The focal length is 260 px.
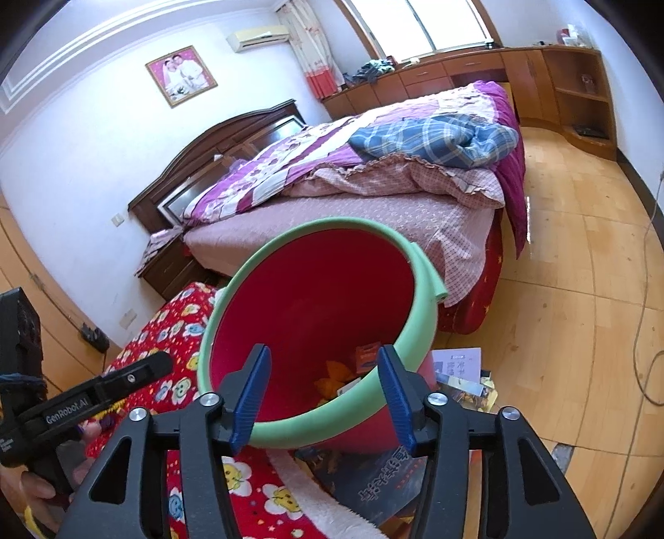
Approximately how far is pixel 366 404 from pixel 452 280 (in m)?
0.343

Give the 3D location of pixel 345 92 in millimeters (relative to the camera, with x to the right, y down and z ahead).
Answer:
(236, -2321, 2470)

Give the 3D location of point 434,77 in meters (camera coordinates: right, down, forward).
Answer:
(1.070, -2.041, 1.746)

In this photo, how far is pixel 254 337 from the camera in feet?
1.039

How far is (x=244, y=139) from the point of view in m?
2.158

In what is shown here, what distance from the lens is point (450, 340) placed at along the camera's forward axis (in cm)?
70.9

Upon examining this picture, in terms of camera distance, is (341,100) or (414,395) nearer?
(414,395)

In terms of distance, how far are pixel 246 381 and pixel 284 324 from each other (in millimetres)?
263

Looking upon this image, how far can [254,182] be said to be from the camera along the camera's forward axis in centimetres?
152.3

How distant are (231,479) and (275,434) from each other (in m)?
0.067

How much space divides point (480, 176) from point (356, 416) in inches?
17.82

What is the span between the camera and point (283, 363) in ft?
1.161

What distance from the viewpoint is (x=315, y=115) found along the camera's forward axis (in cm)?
272.1

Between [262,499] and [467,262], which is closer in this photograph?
[262,499]

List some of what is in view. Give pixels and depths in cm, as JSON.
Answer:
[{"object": "red bin", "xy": [316, 290], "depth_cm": 34.1}]

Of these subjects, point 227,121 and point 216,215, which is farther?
point 227,121

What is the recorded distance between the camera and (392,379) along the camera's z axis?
0.294 feet

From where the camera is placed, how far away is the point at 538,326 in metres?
0.567
